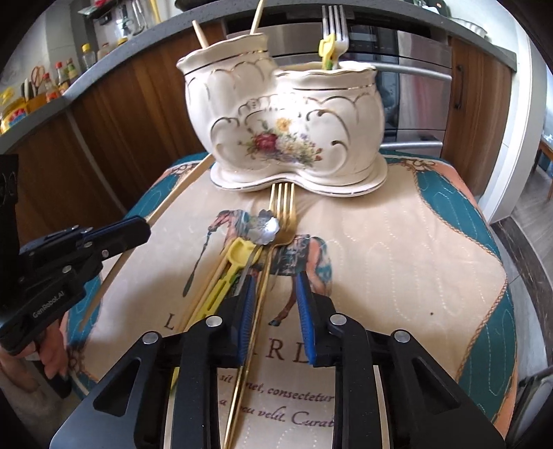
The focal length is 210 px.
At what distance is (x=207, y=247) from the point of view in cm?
18.2

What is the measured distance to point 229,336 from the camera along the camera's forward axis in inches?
2.83

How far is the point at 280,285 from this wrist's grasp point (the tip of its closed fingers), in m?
0.016

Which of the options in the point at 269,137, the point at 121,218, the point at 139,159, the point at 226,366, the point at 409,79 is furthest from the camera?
the point at 121,218

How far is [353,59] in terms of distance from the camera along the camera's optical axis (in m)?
0.341

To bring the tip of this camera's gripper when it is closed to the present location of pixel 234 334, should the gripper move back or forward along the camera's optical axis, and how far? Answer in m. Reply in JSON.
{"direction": "back", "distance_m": 0.057}

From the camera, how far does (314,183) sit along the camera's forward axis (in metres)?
0.181

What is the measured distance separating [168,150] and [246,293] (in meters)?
0.510

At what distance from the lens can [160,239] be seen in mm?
201

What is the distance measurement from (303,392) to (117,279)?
20.2 cm

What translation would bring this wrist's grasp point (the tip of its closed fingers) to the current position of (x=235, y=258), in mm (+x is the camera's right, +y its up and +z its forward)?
(-33, 12, 34)

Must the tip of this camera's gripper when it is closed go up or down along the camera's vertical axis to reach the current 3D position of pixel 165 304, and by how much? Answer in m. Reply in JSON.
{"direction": "down", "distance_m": 0.025}

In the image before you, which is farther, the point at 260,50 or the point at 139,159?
the point at 139,159

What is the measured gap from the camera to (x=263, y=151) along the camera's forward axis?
0.566 ft

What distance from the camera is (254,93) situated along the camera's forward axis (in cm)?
13.7

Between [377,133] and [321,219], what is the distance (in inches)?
3.41

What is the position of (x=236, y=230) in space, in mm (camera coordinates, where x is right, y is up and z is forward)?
(-36, -2, 189)

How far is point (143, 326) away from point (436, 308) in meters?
0.218

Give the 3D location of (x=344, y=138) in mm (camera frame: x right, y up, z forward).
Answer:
(47, 62, 133)

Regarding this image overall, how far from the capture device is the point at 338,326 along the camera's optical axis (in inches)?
2.89

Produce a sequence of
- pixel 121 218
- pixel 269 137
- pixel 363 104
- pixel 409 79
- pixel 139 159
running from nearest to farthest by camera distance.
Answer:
pixel 363 104, pixel 269 137, pixel 409 79, pixel 139 159, pixel 121 218

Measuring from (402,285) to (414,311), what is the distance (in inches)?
0.83

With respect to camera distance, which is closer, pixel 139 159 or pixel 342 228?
pixel 342 228

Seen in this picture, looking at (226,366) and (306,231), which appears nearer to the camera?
(226,366)

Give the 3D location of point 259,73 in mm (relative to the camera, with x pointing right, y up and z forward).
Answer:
(-13, 118, 131)

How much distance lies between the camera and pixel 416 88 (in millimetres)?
377

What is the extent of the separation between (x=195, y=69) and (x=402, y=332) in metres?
0.208
